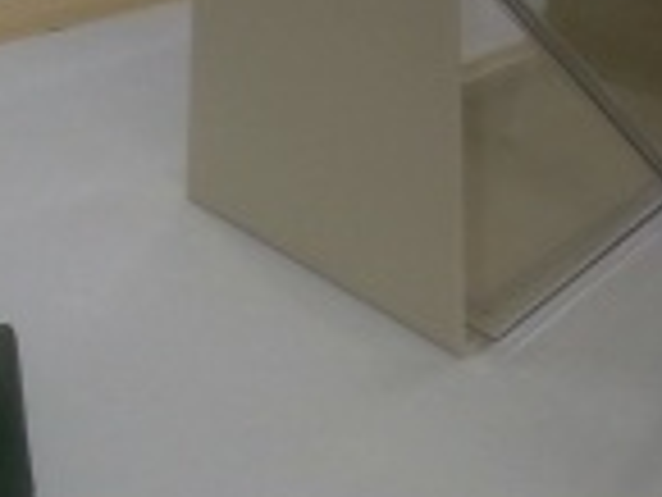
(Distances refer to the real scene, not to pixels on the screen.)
point x=582, y=339 to point x=609, y=449 straight line: 0.052 metres
point x=426, y=198 distance to camera: 0.296 metres
distance from camera to point x=294, y=298: 0.326 metres
farther of point x=582, y=339 and point x=554, y=490: Point x=582, y=339
point x=221, y=376 distance to camera: 0.290 metres
depth reading for point x=29, y=216: 0.350 metres
3D distance between point x=294, y=298 and point x=221, y=376: 0.046 metres
